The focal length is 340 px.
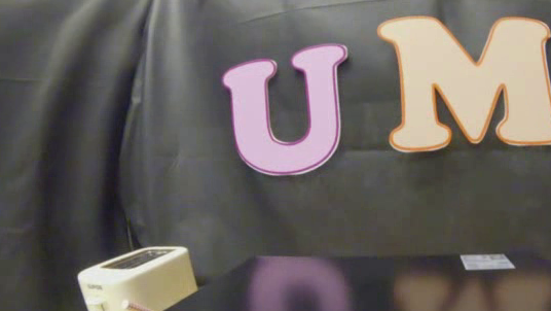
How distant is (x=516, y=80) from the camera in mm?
504

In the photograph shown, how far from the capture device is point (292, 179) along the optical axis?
0.715 metres

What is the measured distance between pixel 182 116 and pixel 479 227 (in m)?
0.762

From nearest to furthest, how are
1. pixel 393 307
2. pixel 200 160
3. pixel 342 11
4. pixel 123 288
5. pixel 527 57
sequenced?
1. pixel 393 307
2. pixel 123 288
3. pixel 527 57
4. pixel 342 11
5. pixel 200 160

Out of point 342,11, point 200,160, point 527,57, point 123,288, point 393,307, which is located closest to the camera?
point 393,307

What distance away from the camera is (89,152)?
843mm

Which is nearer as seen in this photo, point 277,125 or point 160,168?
point 277,125

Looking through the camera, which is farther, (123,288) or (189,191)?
(189,191)

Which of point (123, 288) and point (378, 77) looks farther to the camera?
point (378, 77)

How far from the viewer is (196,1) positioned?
90.7cm

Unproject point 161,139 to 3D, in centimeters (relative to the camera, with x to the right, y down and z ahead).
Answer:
(-31.3, -6.0, 89.0)

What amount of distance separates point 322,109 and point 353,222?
271mm

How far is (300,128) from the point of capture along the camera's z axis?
714mm

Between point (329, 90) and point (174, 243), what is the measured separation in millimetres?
600

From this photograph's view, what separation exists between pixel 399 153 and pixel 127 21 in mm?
948

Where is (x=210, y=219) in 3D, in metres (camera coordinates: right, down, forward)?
(-0.168, 0.175, 0.821)

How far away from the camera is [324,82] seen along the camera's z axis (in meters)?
0.683

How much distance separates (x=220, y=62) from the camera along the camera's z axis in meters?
0.832

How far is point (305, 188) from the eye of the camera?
27.45 inches

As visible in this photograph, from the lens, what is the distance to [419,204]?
0.585 metres

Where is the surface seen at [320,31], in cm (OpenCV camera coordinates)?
(8.0, -31.8, 70.3)

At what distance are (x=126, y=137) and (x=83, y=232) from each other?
0.323m

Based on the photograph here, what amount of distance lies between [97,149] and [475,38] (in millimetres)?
961
